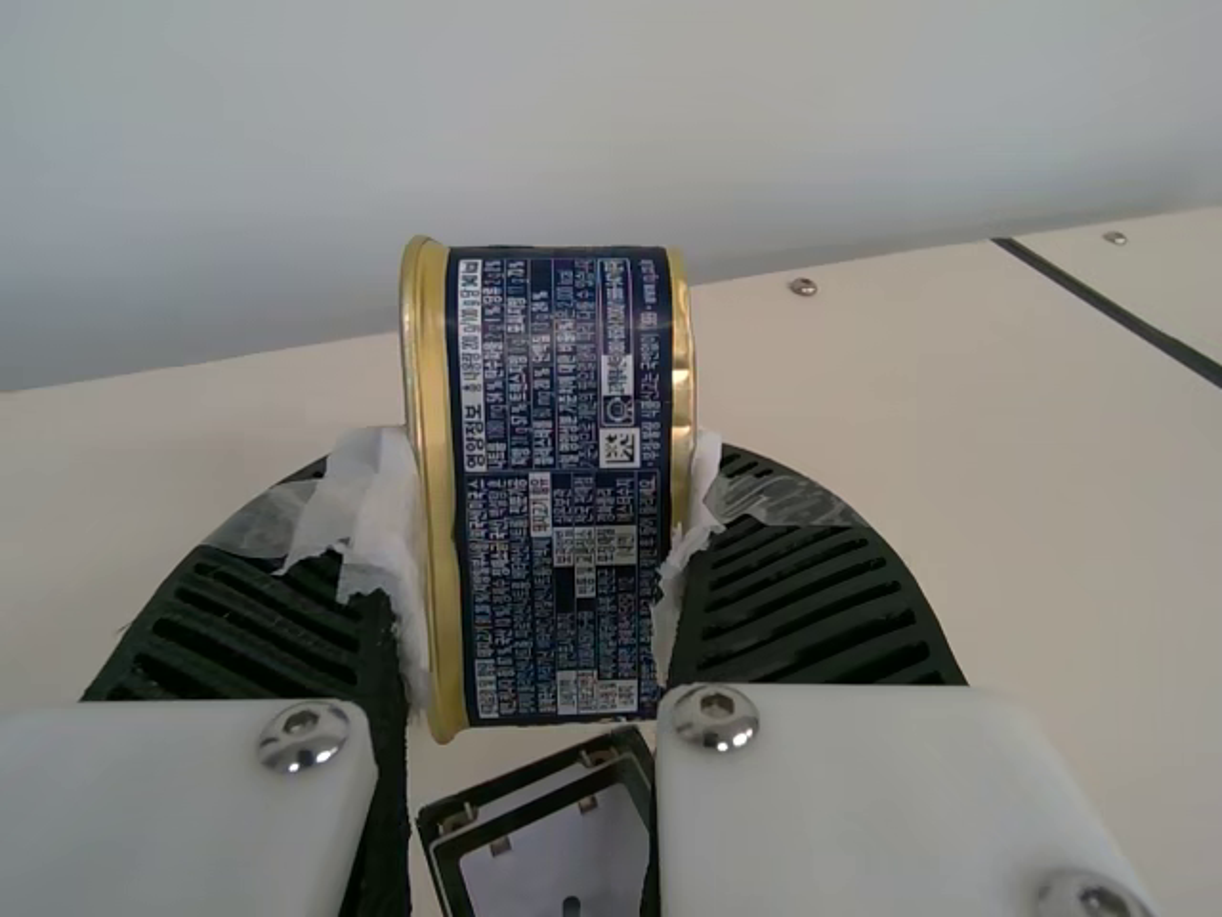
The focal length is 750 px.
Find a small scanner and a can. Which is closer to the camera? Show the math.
Small scanner: pixel (566, 843), depth ~ 18.9 cm
Can: pixel (558, 490), depth ~ 11.9 cm
Comparison: 11.9 < 18.9
Closer: can
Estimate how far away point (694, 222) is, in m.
0.423
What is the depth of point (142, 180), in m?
0.292
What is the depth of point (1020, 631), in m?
0.253
